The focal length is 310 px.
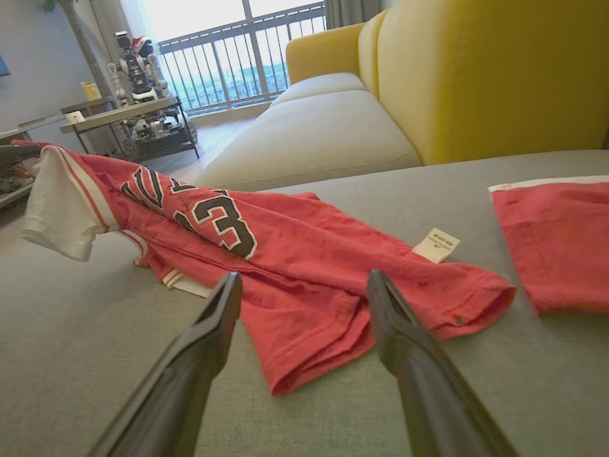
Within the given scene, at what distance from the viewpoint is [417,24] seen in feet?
2.440

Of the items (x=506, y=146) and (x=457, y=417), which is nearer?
(x=457, y=417)

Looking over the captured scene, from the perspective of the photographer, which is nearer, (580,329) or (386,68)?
(580,329)

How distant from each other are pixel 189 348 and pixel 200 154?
2.777 meters

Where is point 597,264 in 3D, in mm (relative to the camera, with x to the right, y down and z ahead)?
(192, 23, 201)

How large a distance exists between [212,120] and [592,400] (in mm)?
4257

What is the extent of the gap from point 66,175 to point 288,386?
1.034ft

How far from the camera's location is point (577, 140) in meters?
0.579

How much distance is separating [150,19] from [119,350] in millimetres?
4589

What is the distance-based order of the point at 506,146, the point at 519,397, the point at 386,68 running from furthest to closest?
the point at 386,68
the point at 506,146
the point at 519,397

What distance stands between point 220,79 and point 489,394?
4376 mm

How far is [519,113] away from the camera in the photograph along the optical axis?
1.883ft

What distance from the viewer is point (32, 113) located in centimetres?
252.7

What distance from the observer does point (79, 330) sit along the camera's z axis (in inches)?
11.13

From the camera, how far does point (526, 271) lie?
0.221 meters

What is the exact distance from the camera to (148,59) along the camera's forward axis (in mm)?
2799

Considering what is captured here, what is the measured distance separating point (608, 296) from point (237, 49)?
14.067ft

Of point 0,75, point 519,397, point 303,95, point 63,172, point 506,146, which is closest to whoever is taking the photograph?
point 519,397

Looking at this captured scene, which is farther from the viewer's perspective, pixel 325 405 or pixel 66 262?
pixel 66 262

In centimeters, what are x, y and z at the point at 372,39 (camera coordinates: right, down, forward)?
(34.5, -95.7, 165.4)

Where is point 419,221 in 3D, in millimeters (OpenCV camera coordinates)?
(121, -7, 331)

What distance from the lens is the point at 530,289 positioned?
0.209 metres

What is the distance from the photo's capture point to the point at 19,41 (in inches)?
99.28
